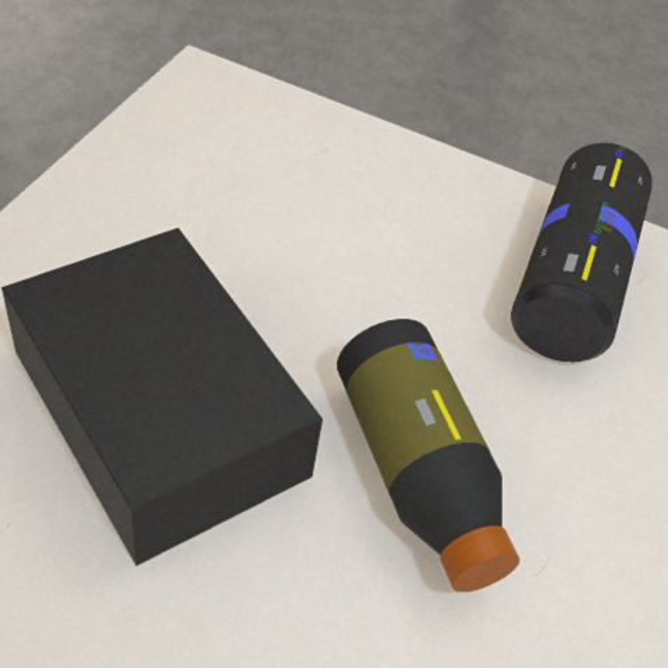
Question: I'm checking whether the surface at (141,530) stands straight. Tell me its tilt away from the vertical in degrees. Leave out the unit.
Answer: 0

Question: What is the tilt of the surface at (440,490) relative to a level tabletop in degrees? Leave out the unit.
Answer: 39

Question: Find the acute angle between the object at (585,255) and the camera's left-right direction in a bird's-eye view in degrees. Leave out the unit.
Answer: 69

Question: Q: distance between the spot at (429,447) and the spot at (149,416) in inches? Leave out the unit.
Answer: 5

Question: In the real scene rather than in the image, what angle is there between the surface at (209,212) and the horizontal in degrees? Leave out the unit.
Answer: 0

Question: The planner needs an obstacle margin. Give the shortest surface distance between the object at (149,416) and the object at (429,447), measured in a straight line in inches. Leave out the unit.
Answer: 1

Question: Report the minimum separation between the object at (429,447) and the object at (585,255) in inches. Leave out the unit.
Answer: 2

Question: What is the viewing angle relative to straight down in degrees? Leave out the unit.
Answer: 41

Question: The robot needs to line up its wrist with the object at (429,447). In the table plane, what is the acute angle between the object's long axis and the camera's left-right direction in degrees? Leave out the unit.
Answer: 71

